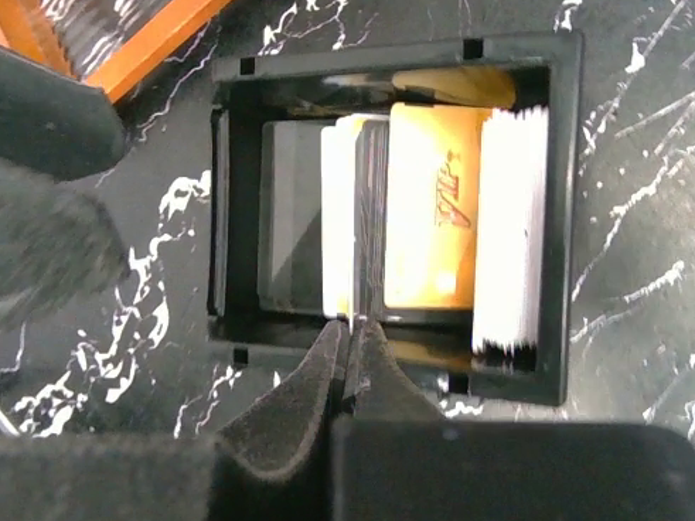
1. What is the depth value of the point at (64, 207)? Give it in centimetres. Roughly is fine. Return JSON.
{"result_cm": 8}
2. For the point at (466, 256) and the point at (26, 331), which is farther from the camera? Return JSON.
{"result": "point at (26, 331)"}
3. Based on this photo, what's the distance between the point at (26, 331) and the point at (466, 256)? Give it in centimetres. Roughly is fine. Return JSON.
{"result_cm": 31}
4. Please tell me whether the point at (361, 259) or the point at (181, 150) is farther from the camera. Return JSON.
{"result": "point at (181, 150)"}
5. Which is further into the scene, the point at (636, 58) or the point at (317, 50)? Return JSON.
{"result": "point at (317, 50)"}
